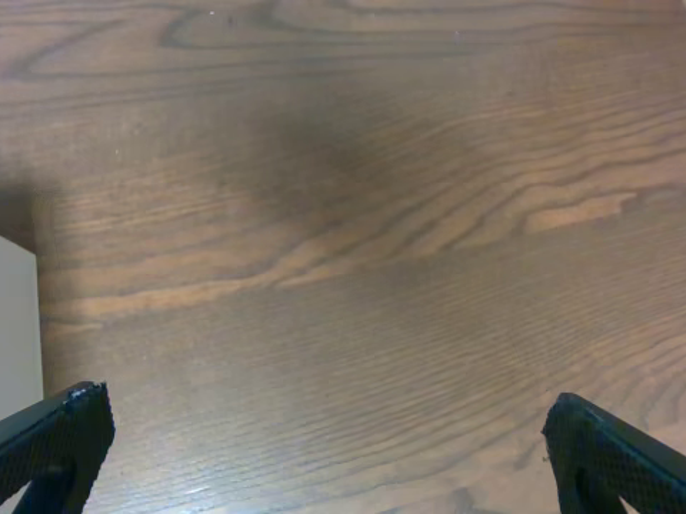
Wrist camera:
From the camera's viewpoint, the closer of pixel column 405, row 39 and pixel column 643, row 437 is pixel column 643, row 437.
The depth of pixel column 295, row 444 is 0.346 metres.
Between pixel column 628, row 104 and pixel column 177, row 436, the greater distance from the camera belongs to pixel column 628, row 104.
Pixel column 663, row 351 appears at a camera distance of 0.400 metres.
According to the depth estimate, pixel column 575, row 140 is 0.449 metres from the camera.
